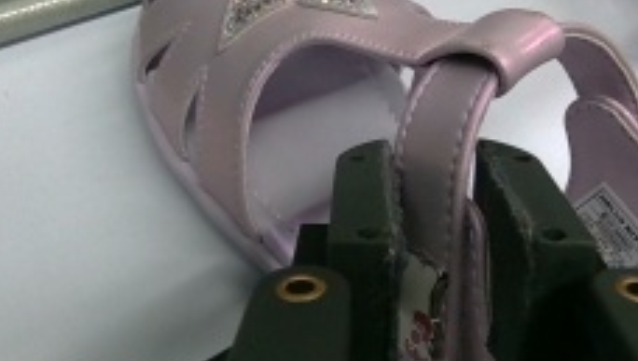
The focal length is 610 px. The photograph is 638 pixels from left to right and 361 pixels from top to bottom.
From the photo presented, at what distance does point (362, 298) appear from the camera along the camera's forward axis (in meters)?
0.068

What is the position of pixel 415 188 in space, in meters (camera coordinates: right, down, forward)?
(0.014, 0.001, 0.085)

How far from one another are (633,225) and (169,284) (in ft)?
0.329

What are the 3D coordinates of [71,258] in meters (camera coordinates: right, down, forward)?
(-0.056, 0.018, 0.145)

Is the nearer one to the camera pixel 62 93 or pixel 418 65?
pixel 418 65

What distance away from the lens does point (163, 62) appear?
14.5 cm

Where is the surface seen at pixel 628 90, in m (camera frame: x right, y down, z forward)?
(0.054, -0.016, 0.100)

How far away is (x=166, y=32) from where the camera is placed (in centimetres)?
14.5

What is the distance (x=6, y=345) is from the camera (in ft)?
0.436

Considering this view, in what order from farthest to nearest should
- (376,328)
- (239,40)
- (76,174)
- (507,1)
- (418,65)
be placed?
(507,1), (76,174), (239,40), (418,65), (376,328)

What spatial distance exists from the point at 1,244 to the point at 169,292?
0.127 feet

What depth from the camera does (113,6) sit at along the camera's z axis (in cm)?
18.8

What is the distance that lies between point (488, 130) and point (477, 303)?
0.112 metres

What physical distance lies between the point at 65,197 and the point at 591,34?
12.3 cm

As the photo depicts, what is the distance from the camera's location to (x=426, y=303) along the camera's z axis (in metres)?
0.085

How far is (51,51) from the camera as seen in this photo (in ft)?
0.583

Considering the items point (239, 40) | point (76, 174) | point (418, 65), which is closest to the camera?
point (418, 65)

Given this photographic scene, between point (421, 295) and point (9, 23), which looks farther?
point (9, 23)

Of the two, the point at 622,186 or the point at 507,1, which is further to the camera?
the point at 507,1

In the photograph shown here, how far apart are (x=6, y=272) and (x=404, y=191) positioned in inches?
3.88

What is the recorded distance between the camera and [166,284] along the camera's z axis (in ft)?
0.474

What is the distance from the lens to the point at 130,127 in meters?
0.167
